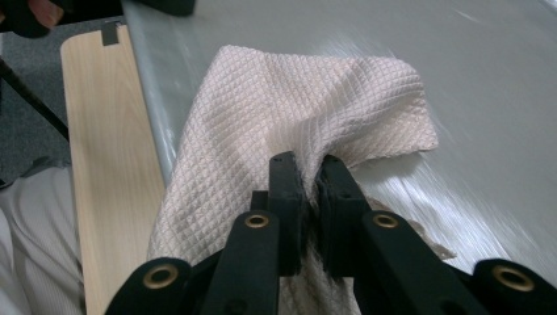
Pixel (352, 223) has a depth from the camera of 77 mm.
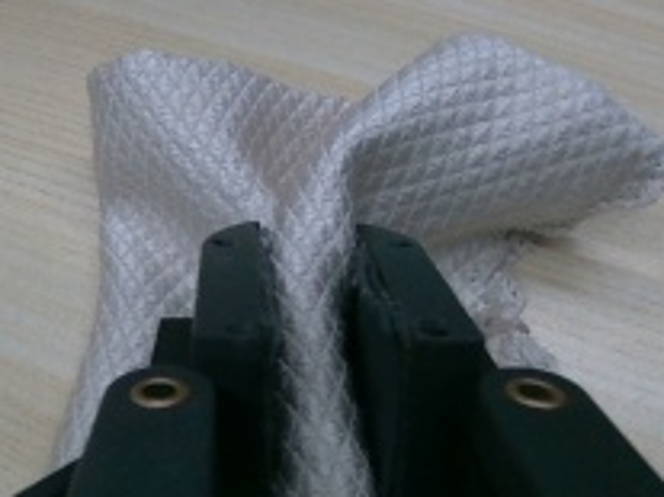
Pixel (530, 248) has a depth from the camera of 114 mm.
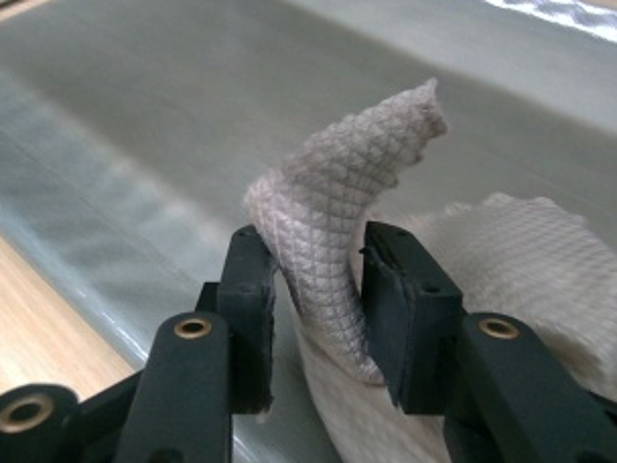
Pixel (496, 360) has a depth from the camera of 64 mm.
